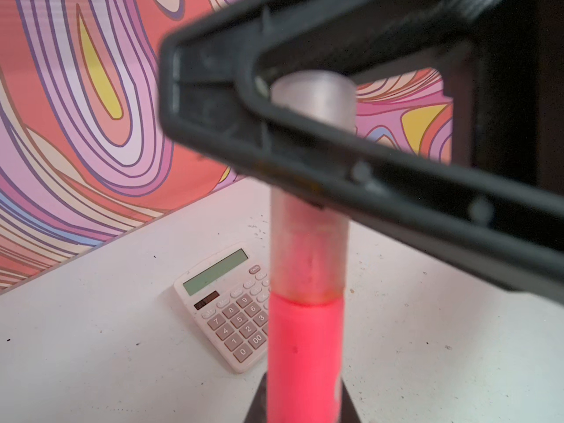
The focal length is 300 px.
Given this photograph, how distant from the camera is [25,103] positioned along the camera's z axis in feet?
1.432

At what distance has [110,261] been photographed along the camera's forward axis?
0.489m

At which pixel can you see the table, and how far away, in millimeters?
(56, 398), 318 millimeters

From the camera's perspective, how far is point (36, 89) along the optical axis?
0.441 m

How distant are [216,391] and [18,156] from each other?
0.415m

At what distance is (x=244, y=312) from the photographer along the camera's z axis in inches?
14.81

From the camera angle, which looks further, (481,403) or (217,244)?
(217,244)

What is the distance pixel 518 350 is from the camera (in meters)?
0.341

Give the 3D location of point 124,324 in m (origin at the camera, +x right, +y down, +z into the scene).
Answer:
(-0.202, 0.138, 0.390)

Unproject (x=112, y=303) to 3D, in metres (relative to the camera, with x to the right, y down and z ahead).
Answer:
(-0.233, 0.120, 0.419)

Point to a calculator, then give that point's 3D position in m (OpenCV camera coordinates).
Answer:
(225, 311), at (-0.069, 0.118, 0.373)

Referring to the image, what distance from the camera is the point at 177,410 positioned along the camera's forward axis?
0.302 meters

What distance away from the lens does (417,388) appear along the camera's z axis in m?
0.310

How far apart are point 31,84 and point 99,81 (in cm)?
8.6

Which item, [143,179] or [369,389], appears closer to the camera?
[369,389]

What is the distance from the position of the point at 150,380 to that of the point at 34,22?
45.6 centimetres

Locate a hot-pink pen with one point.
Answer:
(302, 365)

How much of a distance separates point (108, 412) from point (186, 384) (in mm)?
76

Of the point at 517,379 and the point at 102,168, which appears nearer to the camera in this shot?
the point at 517,379

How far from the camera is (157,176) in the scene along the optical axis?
1.985 ft

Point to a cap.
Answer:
(308,246)
